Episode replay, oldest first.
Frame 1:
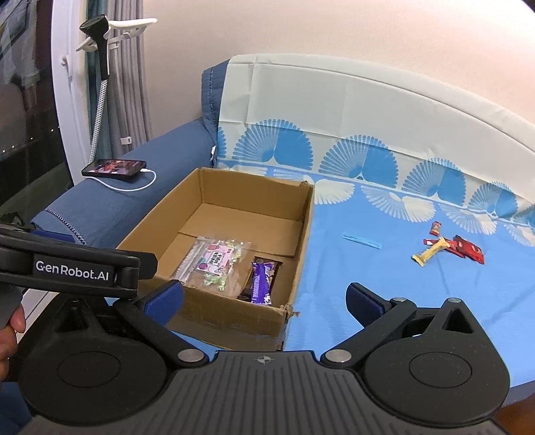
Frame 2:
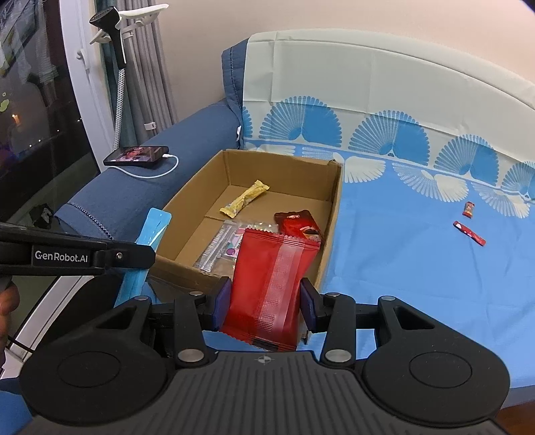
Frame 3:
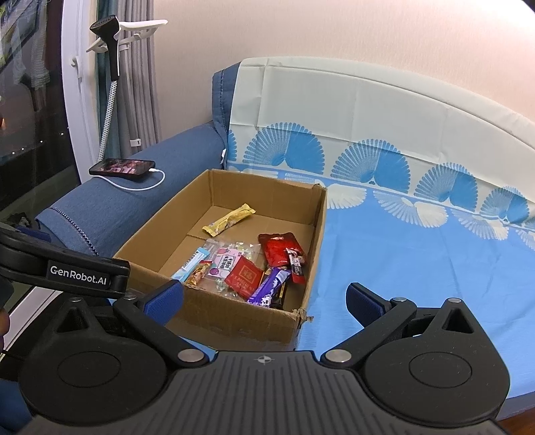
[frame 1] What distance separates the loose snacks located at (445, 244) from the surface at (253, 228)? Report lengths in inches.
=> 20.0 in
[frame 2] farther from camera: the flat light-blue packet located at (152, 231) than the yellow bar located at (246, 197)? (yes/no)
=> no
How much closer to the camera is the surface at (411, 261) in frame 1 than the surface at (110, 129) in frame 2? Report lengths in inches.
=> 19.1 in
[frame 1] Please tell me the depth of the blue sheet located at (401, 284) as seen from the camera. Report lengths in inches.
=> 18.8 in
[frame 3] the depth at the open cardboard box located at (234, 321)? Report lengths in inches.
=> 11.8 in
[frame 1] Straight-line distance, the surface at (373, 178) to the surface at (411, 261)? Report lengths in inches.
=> 14.2 in
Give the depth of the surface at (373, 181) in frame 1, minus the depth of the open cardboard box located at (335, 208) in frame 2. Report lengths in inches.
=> 15.5 in
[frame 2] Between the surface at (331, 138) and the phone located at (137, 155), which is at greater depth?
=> the surface at (331, 138)
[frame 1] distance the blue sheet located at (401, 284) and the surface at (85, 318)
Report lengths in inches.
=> 21.9 in
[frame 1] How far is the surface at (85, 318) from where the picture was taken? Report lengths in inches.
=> 2.6 in
